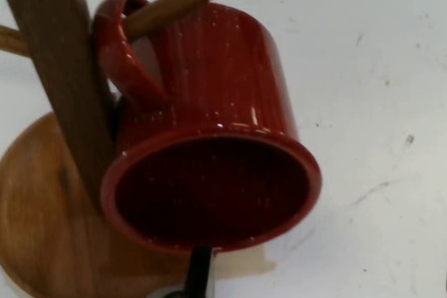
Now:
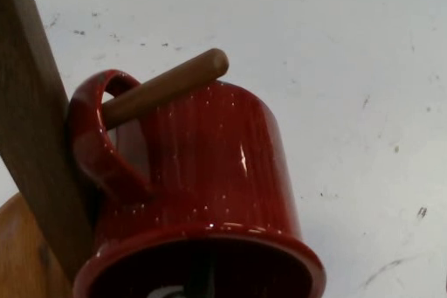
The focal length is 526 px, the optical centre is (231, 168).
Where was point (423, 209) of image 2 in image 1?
[411, 136]
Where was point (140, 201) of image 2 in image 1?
[157, 109]
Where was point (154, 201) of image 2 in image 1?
[170, 108]
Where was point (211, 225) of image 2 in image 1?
[222, 125]
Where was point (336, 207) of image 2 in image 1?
[331, 136]
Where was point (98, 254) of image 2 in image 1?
[124, 153]
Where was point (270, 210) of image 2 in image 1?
[272, 116]
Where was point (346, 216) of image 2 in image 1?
[339, 144]
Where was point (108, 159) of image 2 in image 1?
[130, 68]
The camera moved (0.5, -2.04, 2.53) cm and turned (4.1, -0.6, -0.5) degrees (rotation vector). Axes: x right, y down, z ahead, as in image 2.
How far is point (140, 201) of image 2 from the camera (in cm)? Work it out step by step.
In image 1: (157, 109)
Lens distortion: small
Corrected for the turn = (157, 109) rotated by (-4.1, 0.6, 0.5) degrees = (163, 146)
Shift in y = 146 − 201 = -55 px
Pixels from centre = 146 − 168 = -22 px
Depth = (focal length × move down − pixels from centre × move ahead) / shift = (526 × (-2.04) − (-22) × 2.53) / (-55) = (-1073.04 − (-55.66)) / (-55) = -1017.38 / (-55) = 18.5 cm
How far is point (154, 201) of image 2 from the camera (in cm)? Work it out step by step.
In image 1: (170, 108)
Lens distortion: small
Corrected for the turn = (170, 108) rotated by (-4.1, 0.6, 0.5) degrees = (176, 145)
Shift in y = 145 − 201 = -56 px
Pixels from centre = 145 − 168 = -23 px
Depth = (focal length × move down − pixels from centre × move ahead) / shift = (526 × (-2.04) − (-23) × 2.53) / (-56) = (-1073.04 − (-58.19)) / (-56) = -1014.85 / (-56) = 18.1 cm
